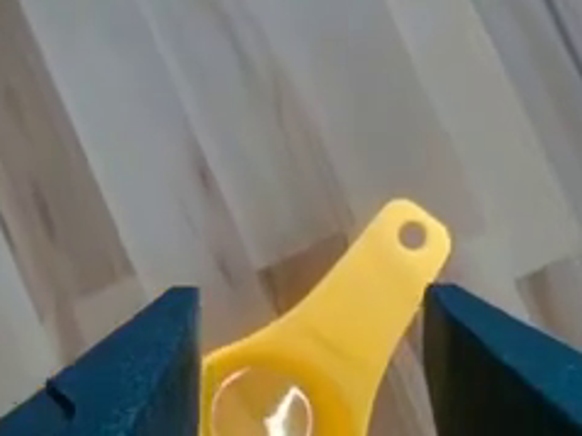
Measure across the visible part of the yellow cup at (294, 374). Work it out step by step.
Real span ≈ 5.5 cm
Endpoints: (220, 348), (372, 402)
Apparent span = √((372 - 220)² + (402 - 348)²) = 161 px
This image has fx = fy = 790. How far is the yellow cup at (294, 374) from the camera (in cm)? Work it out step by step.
Distance = focal length · real span / apparent span = 790 · 5.5 / 161 = 27.0 cm
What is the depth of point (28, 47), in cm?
32.1
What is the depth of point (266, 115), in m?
0.32
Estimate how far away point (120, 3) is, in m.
0.32
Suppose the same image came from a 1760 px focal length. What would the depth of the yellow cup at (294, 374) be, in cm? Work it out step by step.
Distance = focal length · real span / apparent span = 1760 · 5.5 / 161 = 60.1 cm
